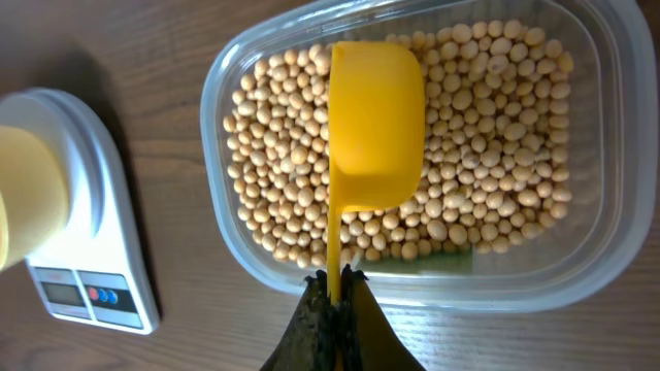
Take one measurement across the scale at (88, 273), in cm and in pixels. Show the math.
Real span ≈ 21.9 cm
Opposite edges: (44, 88), (101, 326)
Span in the image = √((101 − 44)² + (326 − 88)²) = 245 px
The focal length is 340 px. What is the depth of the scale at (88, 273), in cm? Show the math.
Distance from the camera = focal length × real span ÷ span in the image = 340 × 21.9 ÷ 245 = 30.4 cm
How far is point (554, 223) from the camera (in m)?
0.126
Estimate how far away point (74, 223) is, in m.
0.266
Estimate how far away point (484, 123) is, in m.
0.134
